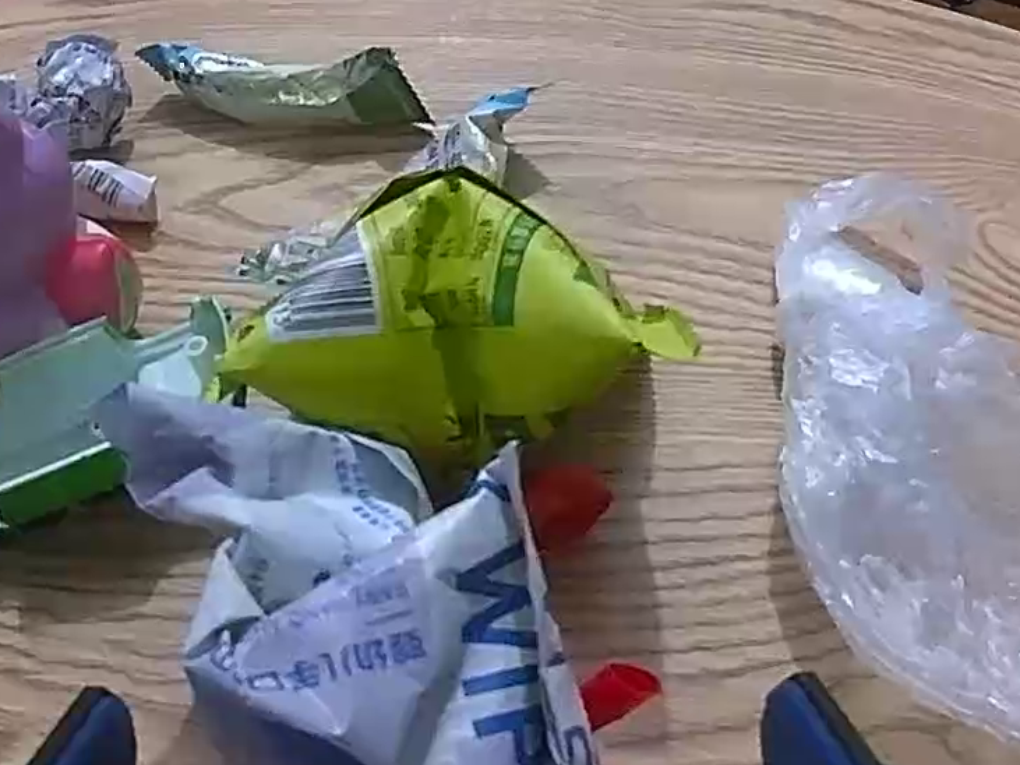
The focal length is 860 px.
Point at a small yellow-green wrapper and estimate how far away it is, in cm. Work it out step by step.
Location: (451, 323)
Edges: (395, 442), (548, 223)
Apparent size = √((548 - 395)² + (442 - 223)²) = 267 px
Physical size ≈ 4.4 cm
Depth = focal length × physical size / apparent size = 860 × 4.4 / 267 = 14.2 cm
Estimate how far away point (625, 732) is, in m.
0.145
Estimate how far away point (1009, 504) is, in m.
0.164
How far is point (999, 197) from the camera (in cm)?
24.1
